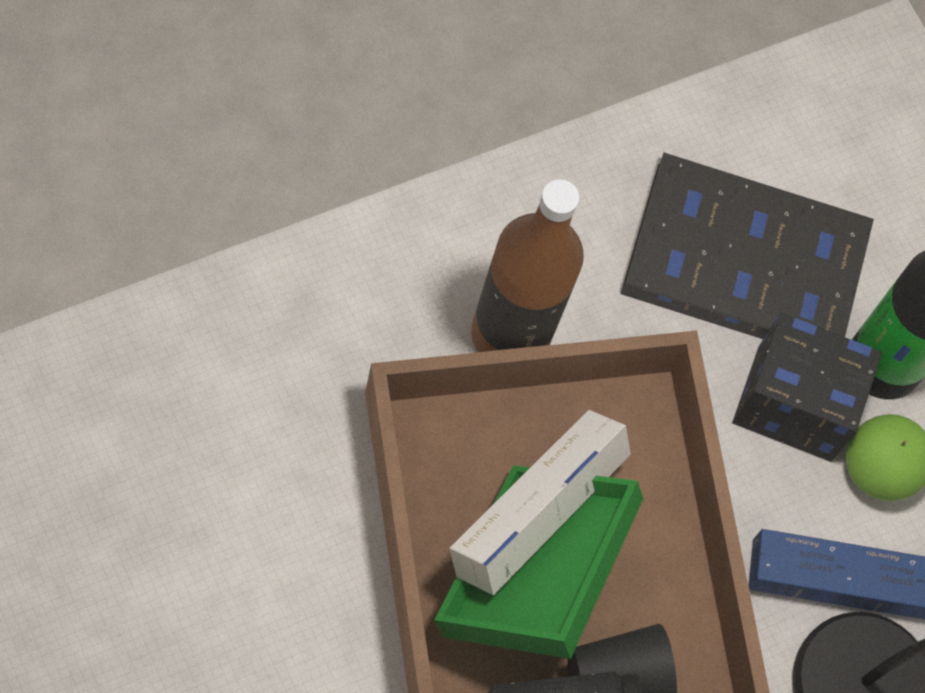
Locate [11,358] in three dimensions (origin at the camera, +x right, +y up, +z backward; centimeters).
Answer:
(-40.9, -1.1, -202.5)

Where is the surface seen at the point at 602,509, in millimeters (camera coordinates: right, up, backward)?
(124, -144, -1977)

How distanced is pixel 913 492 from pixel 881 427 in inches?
2.64

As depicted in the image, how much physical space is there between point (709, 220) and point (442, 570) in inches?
16.93

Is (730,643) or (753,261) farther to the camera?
(753,261)

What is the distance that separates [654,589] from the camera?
6.599 ft

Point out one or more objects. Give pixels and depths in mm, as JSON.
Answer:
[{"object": "box", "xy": [807, 387], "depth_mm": 2007}]

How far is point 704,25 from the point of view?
3.023 metres

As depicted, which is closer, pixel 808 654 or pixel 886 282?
pixel 808 654

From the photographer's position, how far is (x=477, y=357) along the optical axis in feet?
6.548

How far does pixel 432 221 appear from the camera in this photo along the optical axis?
6.963 feet

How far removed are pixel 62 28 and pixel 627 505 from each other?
129.6 cm

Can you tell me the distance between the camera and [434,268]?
6.905 feet

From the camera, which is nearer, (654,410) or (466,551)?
(466,551)

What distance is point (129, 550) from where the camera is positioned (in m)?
1.973

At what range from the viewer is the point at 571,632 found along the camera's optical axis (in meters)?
1.865

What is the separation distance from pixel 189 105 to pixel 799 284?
1.060m

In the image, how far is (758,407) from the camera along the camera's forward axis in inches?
79.83
